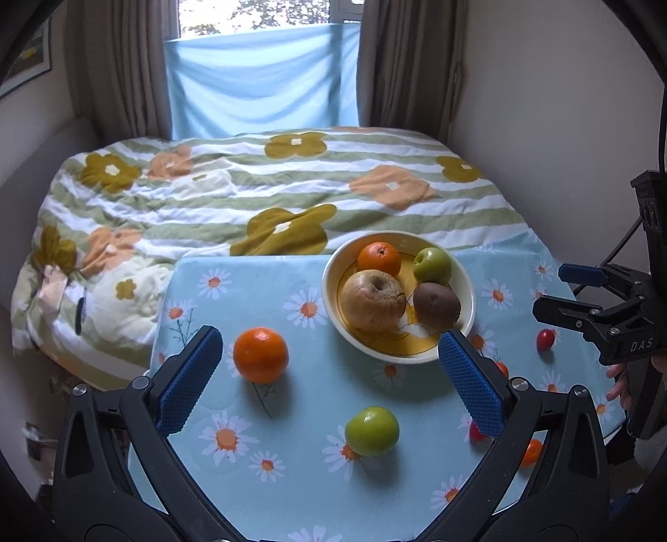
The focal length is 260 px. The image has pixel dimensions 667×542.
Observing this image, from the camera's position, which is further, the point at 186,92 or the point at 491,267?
the point at 186,92

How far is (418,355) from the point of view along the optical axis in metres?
0.27

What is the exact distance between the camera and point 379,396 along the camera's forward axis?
24.8 cm

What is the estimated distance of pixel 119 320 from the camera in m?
0.46

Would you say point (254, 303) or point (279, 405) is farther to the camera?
point (254, 303)

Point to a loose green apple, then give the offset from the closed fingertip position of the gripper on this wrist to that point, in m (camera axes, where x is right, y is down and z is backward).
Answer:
[371, 430], offset (0.035, 0.118, -0.053)

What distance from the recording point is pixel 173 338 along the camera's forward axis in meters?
0.28

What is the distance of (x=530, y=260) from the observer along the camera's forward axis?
0.39 m

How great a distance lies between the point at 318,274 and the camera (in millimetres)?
364

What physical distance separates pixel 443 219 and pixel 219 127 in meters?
1.33

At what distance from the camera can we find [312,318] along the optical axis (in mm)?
315

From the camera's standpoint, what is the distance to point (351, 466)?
0.632 ft

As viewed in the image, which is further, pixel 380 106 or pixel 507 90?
pixel 380 106

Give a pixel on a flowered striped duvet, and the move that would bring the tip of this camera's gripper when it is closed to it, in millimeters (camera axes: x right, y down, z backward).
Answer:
(271,196), offset (-195, -223, -671)

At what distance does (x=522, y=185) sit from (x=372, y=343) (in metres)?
1.03

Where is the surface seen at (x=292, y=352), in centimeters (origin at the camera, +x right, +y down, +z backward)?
(-4.7, 11.5, -28.2)

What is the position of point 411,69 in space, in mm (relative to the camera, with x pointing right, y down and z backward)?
(436, -1016, -1086)

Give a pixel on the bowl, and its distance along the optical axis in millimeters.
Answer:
(367, 350), 249 millimeters

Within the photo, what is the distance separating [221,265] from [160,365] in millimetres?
177

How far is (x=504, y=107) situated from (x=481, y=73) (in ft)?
0.81
